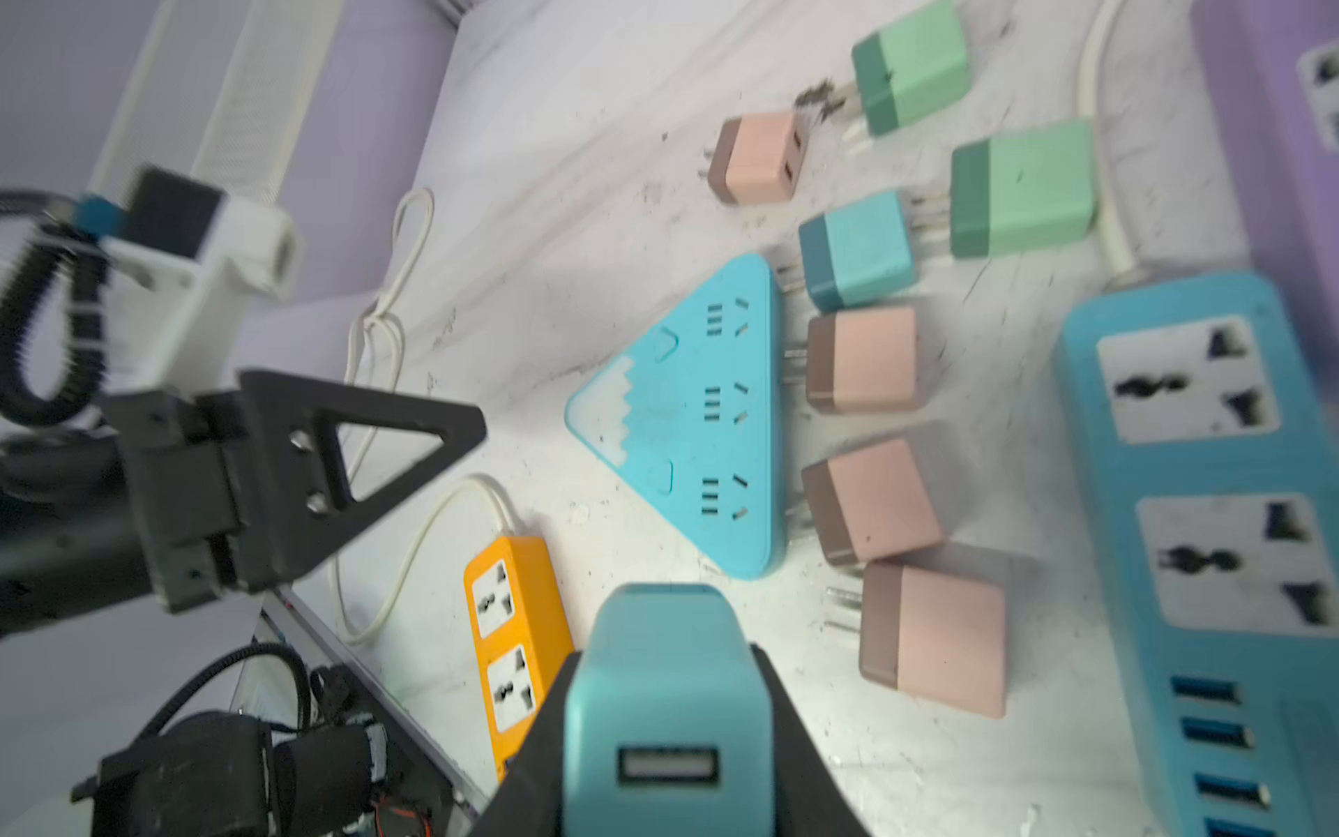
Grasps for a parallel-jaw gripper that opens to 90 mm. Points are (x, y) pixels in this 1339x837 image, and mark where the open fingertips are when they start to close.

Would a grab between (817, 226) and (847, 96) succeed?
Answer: No

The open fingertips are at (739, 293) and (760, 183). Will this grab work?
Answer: No

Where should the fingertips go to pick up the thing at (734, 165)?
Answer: [[729, 236], [779, 107]]

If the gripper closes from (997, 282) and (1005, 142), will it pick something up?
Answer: Yes

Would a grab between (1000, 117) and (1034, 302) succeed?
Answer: Yes

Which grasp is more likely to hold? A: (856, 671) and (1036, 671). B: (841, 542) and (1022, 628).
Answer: A

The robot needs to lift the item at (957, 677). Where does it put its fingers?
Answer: [[821, 589], [1009, 544]]

